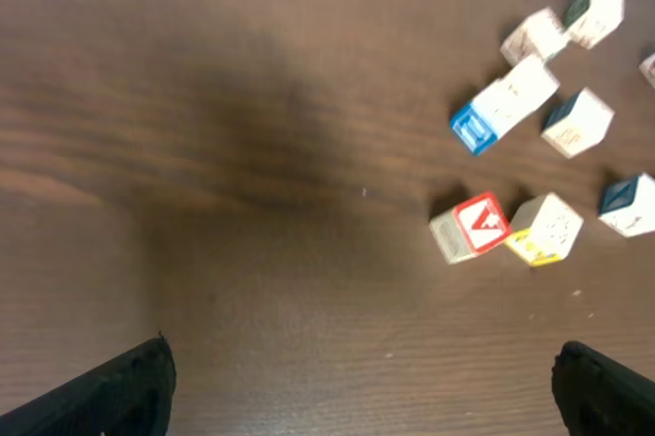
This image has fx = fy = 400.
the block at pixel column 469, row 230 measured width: 4 cm
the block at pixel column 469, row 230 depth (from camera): 22 cm
